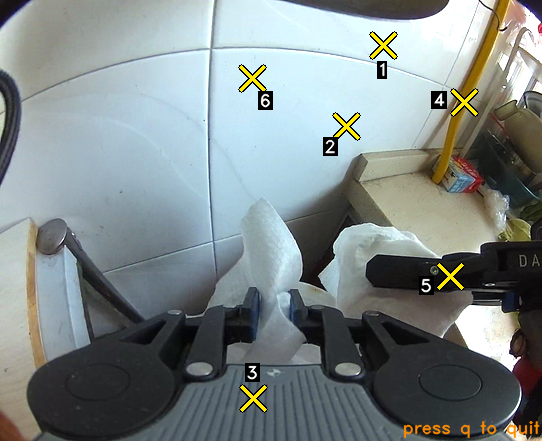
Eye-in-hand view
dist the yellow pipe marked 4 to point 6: 13.8 inches.
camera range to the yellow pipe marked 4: 10.7 inches.
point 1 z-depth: 7.0 inches.
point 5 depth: 4.4 inches.
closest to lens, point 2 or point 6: Point 6.
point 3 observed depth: 1.9 inches.
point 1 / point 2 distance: 4.2 inches.
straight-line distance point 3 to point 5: 4.7 inches.
